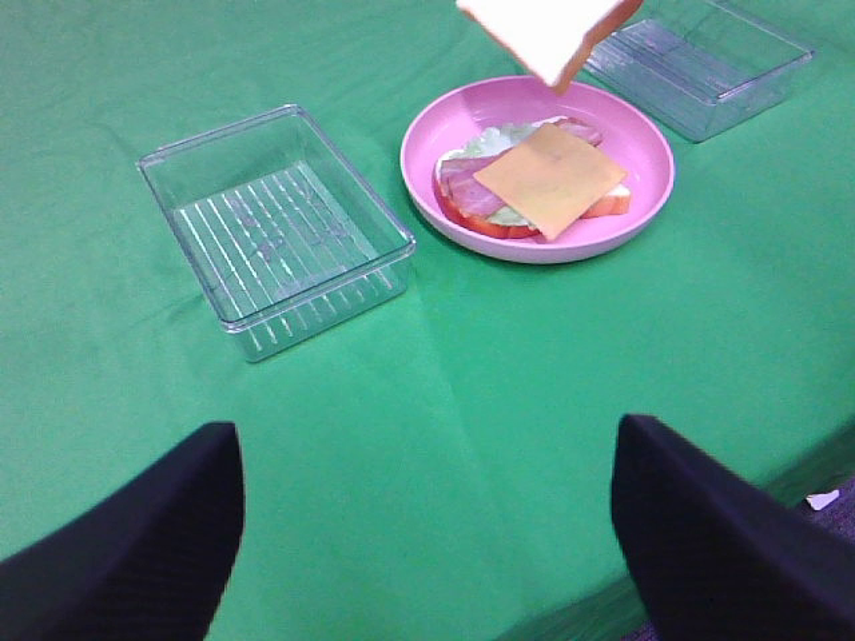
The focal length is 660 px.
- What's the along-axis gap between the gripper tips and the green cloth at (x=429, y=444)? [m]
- 0.233m
